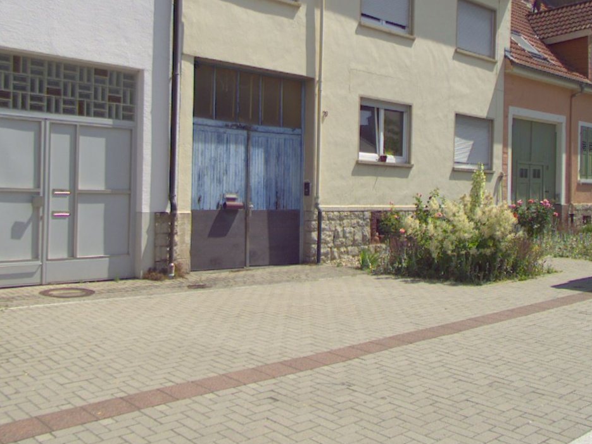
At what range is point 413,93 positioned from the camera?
47.7ft

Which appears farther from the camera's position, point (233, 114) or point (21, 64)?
point (233, 114)

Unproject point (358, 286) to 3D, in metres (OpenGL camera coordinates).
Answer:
(0.93, -0.92, -9.53)

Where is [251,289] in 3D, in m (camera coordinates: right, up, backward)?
(-0.65, -0.94, -9.11)

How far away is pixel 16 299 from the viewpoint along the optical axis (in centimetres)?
786

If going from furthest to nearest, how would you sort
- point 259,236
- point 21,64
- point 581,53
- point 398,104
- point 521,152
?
point 581,53 → point 521,152 → point 398,104 → point 259,236 → point 21,64

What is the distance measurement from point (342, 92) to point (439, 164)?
12.0 ft

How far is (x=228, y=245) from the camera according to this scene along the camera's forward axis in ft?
37.3

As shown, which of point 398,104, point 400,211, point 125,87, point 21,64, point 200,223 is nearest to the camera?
point 21,64

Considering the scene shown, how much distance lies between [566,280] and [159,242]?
21.8 ft

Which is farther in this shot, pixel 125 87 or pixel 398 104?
pixel 398 104

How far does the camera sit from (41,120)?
8.94 m

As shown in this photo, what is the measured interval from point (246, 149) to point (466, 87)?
7043 mm

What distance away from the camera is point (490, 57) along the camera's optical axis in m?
16.6

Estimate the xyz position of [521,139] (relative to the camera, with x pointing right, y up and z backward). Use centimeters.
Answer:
(641, 227, -1833)

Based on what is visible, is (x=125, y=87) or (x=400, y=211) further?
(x=400, y=211)

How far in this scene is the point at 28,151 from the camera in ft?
29.1

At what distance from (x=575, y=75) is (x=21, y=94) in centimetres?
1616

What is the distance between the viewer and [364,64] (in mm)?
13305

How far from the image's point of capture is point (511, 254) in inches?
425

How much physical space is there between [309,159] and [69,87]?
16.5 feet

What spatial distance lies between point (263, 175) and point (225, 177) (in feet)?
3.01

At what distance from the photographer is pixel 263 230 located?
12.0 m
